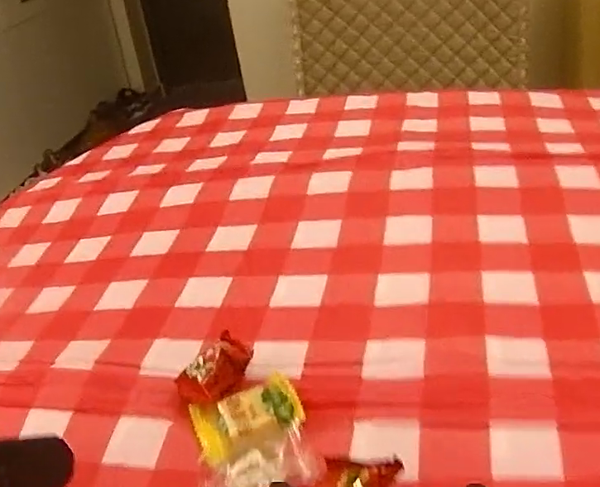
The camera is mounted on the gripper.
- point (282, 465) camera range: 22.3 cm.
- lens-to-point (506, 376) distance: 25.0 cm.
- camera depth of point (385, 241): 35.5 cm.
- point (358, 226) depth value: 37.3 cm.
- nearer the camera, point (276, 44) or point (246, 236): Point (246, 236).
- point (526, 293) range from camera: 29.5 cm.
